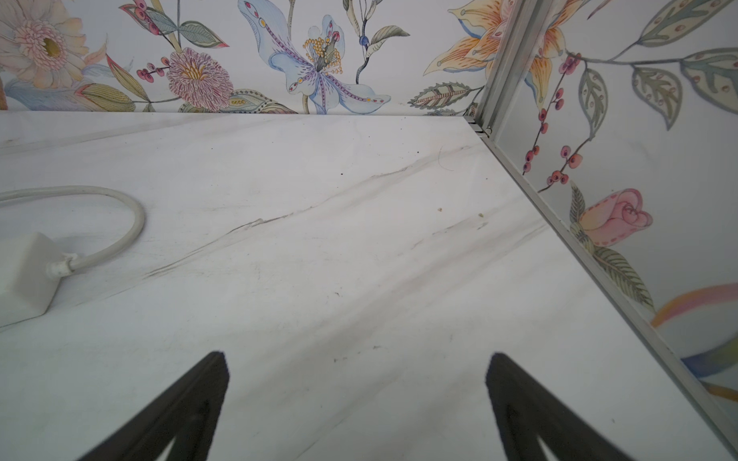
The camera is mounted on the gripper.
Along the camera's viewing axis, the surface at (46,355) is 159 mm out.
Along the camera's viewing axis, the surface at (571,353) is 198 mm out.
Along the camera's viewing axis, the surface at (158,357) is 166 mm out.
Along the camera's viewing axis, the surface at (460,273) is 234 mm out.
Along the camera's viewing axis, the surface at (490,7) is 386 mm out.
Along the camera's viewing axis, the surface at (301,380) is 167 mm out.
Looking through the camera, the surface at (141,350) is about 168 mm away.
